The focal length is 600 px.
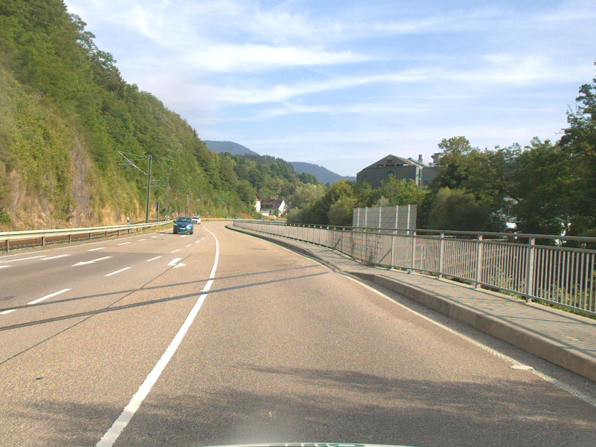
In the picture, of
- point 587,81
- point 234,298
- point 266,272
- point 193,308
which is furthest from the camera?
point 587,81

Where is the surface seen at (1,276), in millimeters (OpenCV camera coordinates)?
(-7595, 1284, 15255)

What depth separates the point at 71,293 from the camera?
1219 cm

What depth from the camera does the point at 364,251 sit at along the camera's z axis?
24319mm

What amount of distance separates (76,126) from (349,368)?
69.5 m

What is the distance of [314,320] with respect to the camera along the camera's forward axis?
9.51m

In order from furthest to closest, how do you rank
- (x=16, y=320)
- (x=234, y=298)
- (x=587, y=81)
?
(x=587, y=81) → (x=234, y=298) → (x=16, y=320)

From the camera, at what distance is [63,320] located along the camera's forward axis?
9.32 meters

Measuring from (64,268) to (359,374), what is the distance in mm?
13427

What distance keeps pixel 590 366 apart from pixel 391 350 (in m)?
2.22

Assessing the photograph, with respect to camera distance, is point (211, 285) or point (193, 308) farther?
point (211, 285)

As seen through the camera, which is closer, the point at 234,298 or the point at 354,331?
the point at 354,331

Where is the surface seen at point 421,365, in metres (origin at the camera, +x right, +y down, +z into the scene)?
(1.35, 1.48, 6.63)

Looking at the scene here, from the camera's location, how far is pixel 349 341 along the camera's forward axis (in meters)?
7.94

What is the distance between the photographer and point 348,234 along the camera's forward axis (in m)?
27.5

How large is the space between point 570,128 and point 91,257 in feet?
155

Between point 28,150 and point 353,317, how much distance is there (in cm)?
4160

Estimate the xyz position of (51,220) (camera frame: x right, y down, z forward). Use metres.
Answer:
(-19.91, -0.24, 48.14)

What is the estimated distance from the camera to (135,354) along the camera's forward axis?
23.1 ft

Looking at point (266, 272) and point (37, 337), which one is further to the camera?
point (266, 272)

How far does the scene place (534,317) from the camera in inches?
356

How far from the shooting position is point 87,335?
26.5 feet

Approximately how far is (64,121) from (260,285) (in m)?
55.4
